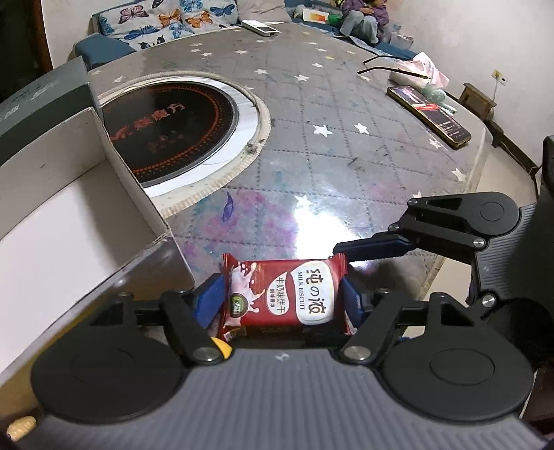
Q: Give me the range from the camera to the surface at (96, 244). Don't use digits.
A: seventeen centimetres
Q: Find the distance between the surface at (450, 115) and the camera. Don't use digits.
A: thirty-nine centimetres
Q: Need to know the nearer one: the surface at (277, 295) or the surface at (128, 248).
A: the surface at (277, 295)
Q: how far apart the surface at (135, 113) and the surface at (277, 295)
Don't use digits.
A: thirty-two centimetres
Q: Tell me the distance from the viewpoint to the surface at (135, 113). Don't use digits.
A: thirty centimetres
